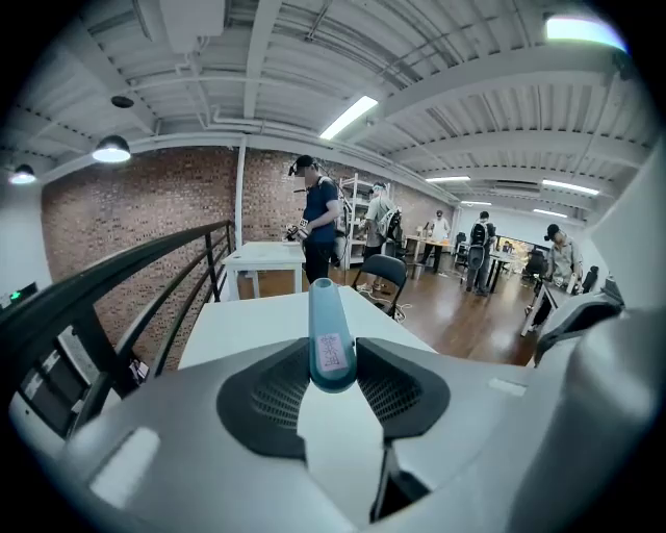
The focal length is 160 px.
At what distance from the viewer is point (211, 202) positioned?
233.5 cm

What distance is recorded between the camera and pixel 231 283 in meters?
1.049

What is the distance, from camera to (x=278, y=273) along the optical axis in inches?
116.99

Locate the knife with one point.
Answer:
(330, 335)

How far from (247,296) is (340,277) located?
1.704m

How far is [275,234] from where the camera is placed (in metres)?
3.121

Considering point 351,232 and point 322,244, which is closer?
point 322,244

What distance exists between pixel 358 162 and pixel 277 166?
1974 mm

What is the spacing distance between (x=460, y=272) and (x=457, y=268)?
491mm

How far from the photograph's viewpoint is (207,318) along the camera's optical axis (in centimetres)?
41.8

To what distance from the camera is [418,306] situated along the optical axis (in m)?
2.076

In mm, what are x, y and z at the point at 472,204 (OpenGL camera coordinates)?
(5349, 2330, -4695)

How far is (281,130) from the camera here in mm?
2199

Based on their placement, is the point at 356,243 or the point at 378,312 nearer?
the point at 378,312

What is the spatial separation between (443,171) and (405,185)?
1295 millimetres

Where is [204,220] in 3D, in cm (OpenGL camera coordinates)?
(-236.6, 81.9, -235.4)

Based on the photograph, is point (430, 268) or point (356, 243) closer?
point (356, 243)

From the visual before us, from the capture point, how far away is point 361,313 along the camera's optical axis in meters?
0.527
